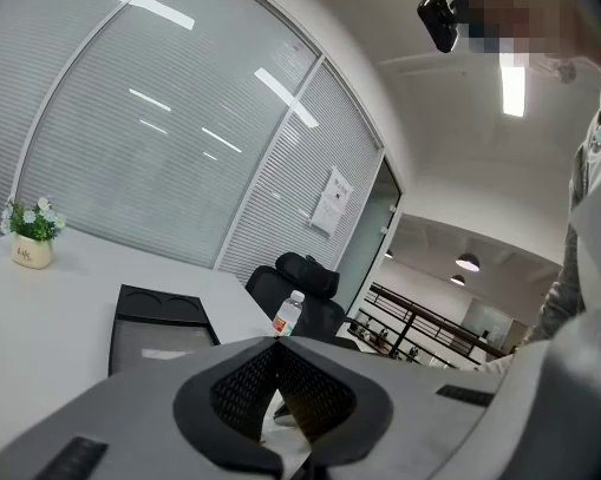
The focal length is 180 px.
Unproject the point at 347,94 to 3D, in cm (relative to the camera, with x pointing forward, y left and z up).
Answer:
(129.3, -43.4, 123.9)

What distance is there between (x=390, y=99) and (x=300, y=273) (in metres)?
2.234

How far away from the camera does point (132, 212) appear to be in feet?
2.016

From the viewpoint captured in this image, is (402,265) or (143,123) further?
(402,265)

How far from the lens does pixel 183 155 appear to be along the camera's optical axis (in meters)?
0.706

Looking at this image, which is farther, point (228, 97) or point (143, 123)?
point (228, 97)

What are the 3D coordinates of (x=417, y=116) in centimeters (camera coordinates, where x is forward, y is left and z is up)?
(223.9, -184.1, 189.4)

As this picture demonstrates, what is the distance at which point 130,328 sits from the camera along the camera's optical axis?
0.707 feet

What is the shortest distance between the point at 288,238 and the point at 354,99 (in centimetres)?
135.5

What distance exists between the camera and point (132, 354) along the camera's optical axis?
0.576ft

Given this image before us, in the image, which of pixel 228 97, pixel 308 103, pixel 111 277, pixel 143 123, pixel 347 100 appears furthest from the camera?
pixel 347 100

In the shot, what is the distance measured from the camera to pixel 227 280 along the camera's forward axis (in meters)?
0.890

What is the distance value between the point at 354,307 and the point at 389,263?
4221mm

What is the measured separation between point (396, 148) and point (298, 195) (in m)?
1.649

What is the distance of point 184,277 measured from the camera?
654 mm

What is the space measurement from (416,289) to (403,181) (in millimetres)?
4435

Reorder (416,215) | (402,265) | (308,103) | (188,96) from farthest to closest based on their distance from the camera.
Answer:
(402,265) > (416,215) > (308,103) > (188,96)

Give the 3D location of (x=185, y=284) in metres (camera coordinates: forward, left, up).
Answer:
(0.606, 0.450, -0.178)

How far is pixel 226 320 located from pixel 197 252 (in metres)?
0.517

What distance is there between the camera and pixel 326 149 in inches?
50.94

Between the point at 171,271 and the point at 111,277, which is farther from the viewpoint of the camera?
the point at 171,271

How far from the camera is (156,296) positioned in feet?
1.075

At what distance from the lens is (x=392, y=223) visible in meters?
2.487
